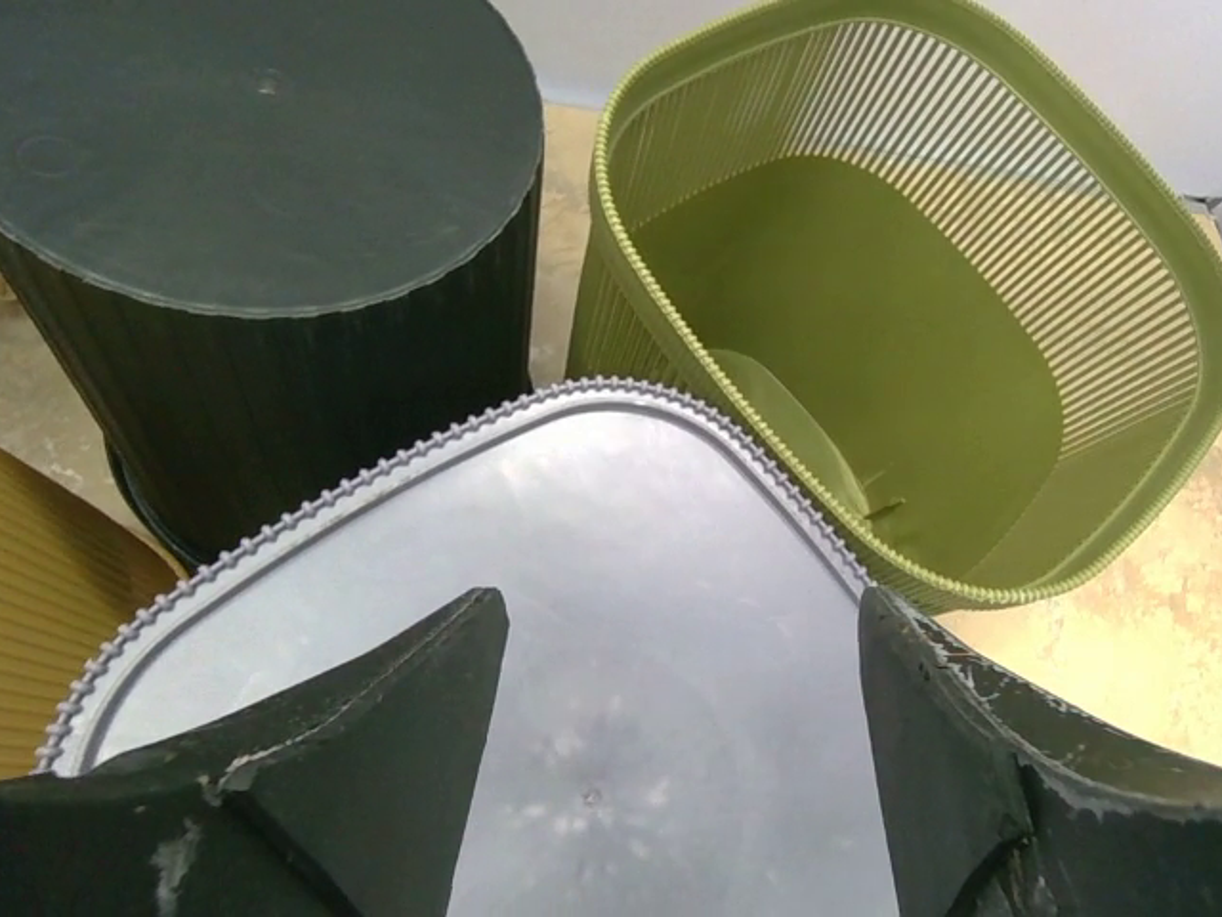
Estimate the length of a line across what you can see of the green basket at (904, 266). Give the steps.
Real span ≈ 25.6 cm
Edges: (618, 87), (1192, 468)
Span in pixels = √((1192 - 618)² + (468 - 87)²) = 689 px
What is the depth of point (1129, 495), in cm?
32.2
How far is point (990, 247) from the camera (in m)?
0.44
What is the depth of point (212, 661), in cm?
18.5
